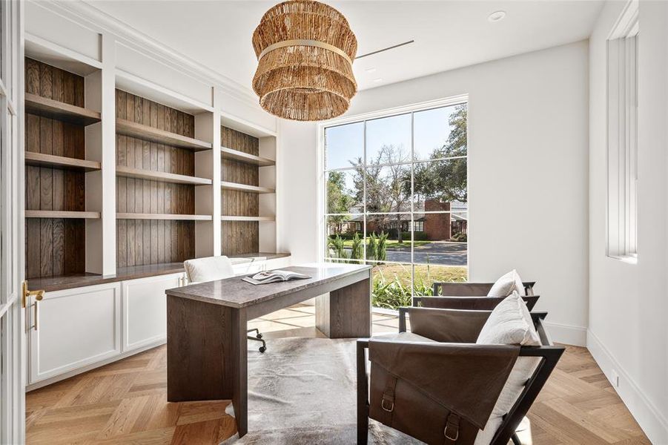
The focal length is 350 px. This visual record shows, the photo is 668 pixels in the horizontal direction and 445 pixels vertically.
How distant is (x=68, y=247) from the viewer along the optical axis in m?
3.04

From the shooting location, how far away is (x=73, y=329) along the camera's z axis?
2.58 m

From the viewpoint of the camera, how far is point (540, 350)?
128 centimetres

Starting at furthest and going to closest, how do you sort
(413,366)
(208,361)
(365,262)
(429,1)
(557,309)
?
(365,262), (557,309), (429,1), (208,361), (413,366)

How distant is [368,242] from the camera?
4570 millimetres

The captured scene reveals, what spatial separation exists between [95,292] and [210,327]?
46.4 inches

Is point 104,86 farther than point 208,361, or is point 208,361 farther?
point 104,86

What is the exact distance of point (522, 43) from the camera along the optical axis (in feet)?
11.0

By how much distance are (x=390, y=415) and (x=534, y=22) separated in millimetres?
3318

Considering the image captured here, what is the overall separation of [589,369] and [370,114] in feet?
11.3

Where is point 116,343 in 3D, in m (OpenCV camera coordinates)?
(-1.78, 0.99, 2.86)

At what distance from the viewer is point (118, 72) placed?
3.08 meters

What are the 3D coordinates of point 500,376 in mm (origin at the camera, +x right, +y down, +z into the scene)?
(618, 572, 1302)

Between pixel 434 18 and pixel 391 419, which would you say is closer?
pixel 391 419

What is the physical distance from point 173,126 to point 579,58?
4187 millimetres

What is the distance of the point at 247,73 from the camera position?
13.1ft

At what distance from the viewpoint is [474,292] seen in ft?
8.93

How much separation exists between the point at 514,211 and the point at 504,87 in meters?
1.29

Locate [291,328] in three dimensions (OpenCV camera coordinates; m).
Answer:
(-0.46, 1.16, 3.83)

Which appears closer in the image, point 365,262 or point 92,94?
point 92,94

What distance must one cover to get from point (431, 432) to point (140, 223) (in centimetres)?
338

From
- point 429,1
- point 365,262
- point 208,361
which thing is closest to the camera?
point 208,361

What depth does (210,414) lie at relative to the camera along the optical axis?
2.12 meters
